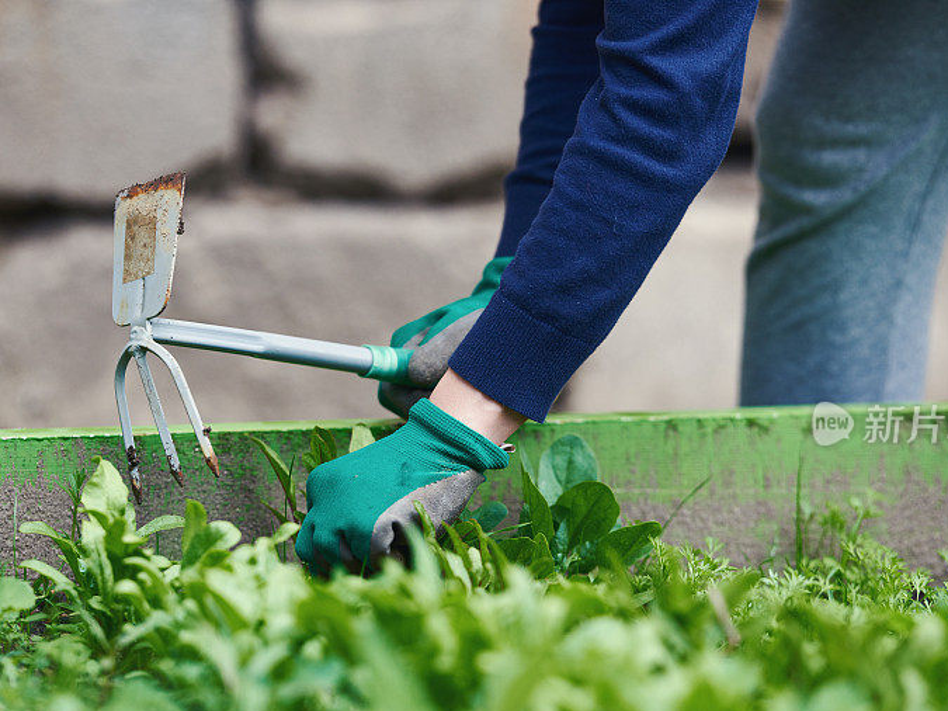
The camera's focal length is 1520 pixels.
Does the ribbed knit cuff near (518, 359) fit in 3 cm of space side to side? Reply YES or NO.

NO

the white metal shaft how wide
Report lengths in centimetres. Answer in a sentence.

In reality, the white metal shaft is 2 cm wide.

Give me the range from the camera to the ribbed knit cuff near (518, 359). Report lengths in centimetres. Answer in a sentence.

The distance from the camera to the ribbed knit cuff near (518, 359) is 109 cm.

